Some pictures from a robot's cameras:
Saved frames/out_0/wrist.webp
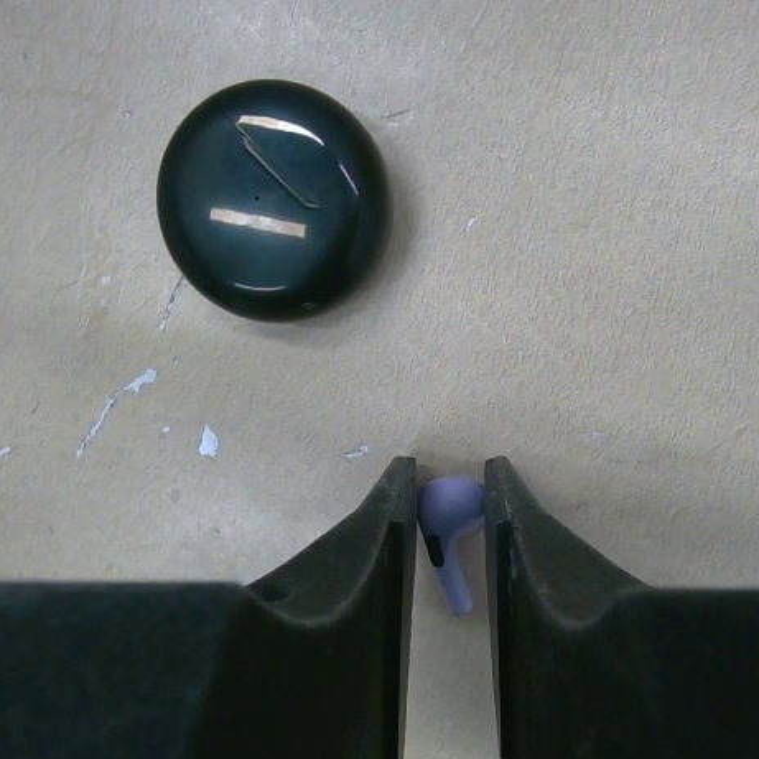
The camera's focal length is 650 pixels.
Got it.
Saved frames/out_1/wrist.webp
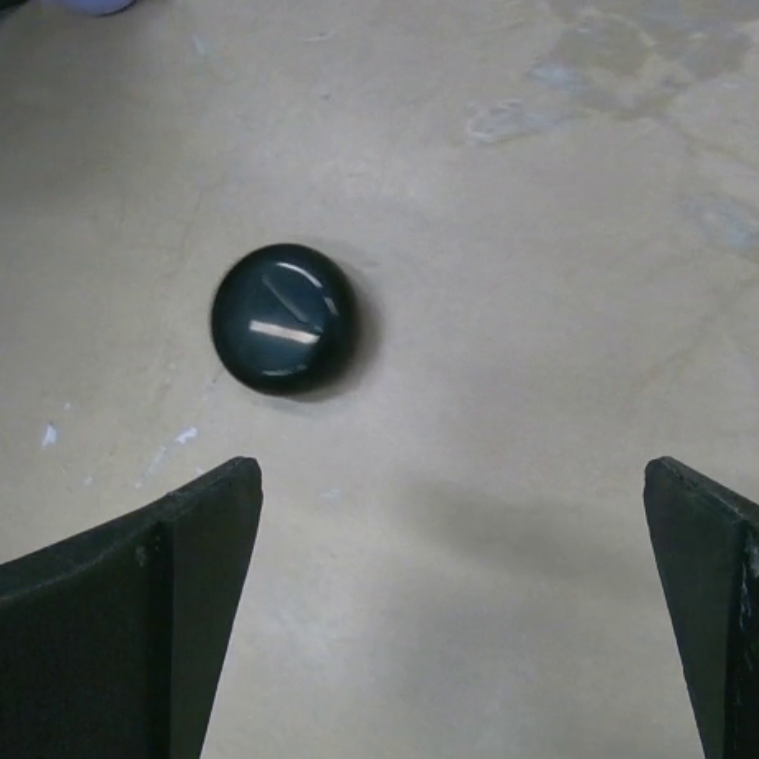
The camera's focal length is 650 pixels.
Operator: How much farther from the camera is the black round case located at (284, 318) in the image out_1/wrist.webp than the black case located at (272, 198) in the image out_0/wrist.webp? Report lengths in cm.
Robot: 7.2 cm
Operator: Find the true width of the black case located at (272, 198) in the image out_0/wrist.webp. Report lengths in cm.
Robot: 4.7 cm
